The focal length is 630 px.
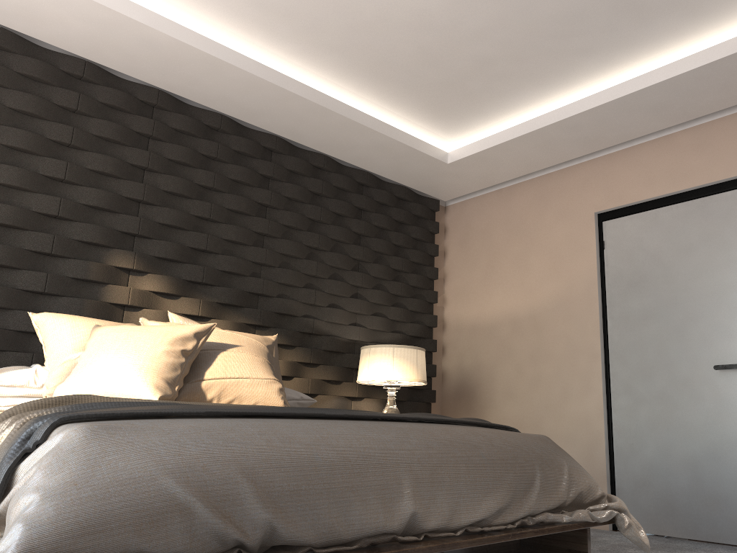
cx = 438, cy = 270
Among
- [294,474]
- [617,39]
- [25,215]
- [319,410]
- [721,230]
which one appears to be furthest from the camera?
[721,230]

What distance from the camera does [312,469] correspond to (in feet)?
5.15

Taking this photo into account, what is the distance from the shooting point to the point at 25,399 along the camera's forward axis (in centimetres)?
262

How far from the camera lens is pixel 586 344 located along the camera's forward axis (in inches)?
169

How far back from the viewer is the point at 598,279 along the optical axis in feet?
14.3

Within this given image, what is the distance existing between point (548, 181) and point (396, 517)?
11.5ft

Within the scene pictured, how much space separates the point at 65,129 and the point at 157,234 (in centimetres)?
70

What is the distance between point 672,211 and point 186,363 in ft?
10.1

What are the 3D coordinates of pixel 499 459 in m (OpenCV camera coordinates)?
(0.20, 0.63, 2.11)

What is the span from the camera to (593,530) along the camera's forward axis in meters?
3.94

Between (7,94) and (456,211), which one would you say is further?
(456,211)

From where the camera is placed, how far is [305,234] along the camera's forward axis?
4.35 metres

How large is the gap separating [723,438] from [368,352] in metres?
2.17

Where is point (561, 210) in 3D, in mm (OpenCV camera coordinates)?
(908, -440, 4673)

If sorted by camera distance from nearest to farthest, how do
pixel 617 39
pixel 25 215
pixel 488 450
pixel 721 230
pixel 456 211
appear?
pixel 488 450
pixel 25 215
pixel 617 39
pixel 721 230
pixel 456 211

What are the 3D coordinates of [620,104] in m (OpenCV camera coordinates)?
(1.10, -1.00, 3.81)

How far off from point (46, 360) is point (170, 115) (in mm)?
1719

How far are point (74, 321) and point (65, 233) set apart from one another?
764 millimetres

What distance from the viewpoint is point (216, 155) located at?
12.9ft

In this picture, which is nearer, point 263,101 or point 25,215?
point 25,215

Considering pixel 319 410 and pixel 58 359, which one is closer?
pixel 319 410

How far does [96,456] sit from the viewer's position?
1.29 m

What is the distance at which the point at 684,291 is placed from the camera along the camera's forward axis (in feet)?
12.9
